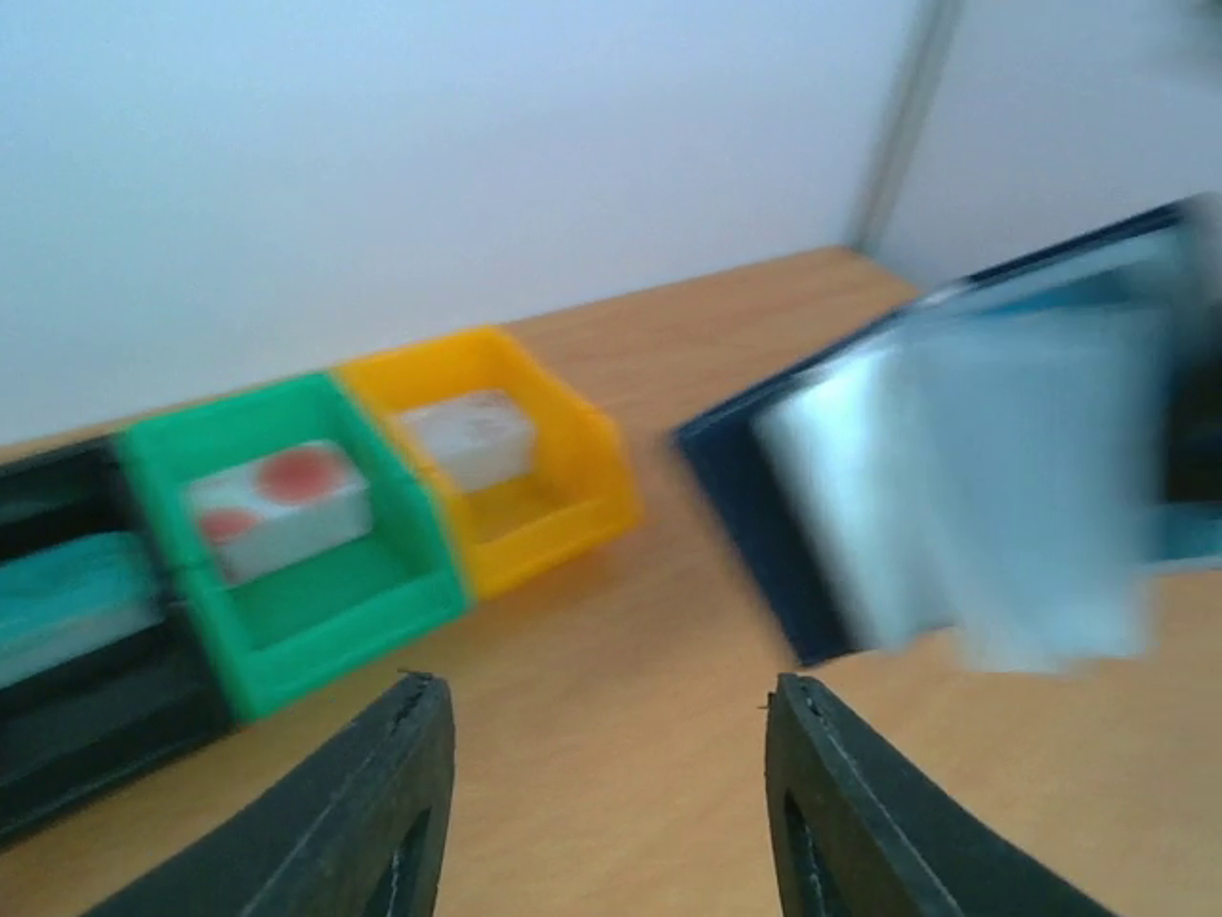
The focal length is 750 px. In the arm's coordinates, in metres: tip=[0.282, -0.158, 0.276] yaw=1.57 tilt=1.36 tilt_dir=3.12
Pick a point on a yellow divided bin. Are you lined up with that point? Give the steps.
Yellow divided bin: at (587, 505)
Where the gripper would land, going straight down: below the image
Gap right in the image ≈ 0.004 m
Gap up in the image ≈ 0.280 m
Image right, in the arm's axes = (cos(yaw), sin(yaw)) = (cos(1.57), sin(1.57)) = (0.001, 1.000)
Image up, in the arm's axes = (-sin(yaw), cos(yaw)) = (-1.000, 0.001)
Move = gap right × image right + gap up × image up = 0.004 × (0.001, 1.000) + 0.280 × (-1.000, 0.001) = (-0.280, 0.004) m
New position = tip + move = (0.282, -0.158) + (-0.280, 0.004) = (0.002, -0.154) m
Distance to move = √((-0.280)² + 0.004²) = 0.280 m
Lined up (within 0.02 m)? 0.280 ≥ 0.02, so no
